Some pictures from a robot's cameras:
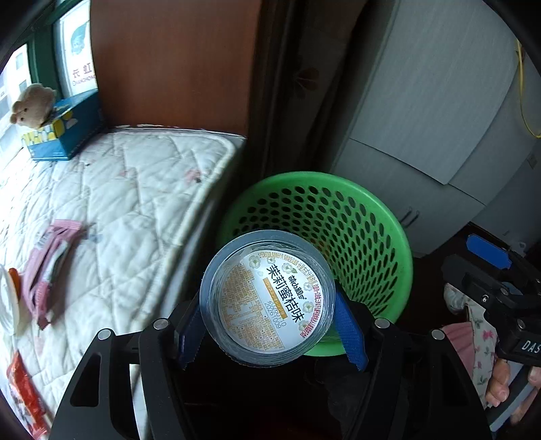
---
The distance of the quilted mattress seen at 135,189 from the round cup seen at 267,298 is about 0.20 metres.
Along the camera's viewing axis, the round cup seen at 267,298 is 0.11 metres out.
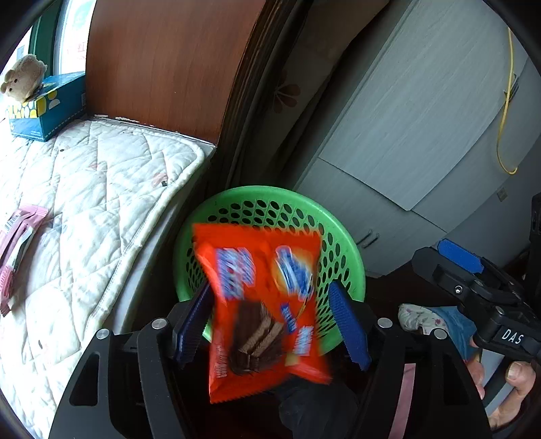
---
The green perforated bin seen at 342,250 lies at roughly 0.32 metres from the camera.
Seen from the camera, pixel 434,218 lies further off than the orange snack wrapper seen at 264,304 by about 0.50 metres.
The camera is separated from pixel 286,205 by 0.36 metres.
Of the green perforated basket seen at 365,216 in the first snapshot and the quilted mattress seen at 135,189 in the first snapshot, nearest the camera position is the quilted mattress.
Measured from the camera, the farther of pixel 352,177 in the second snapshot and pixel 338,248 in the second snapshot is pixel 352,177 in the second snapshot.
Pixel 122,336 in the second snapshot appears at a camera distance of 0.07 metres.
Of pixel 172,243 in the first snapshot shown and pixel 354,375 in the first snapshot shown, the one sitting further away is pixel 354,375 in the first snapshot shown.
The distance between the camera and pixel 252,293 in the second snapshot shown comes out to 0.10 metres.
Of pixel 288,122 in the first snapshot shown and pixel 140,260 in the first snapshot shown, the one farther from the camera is pixel 288,122 in the first snapshot shown.
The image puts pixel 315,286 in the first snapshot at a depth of 0.11 metres.
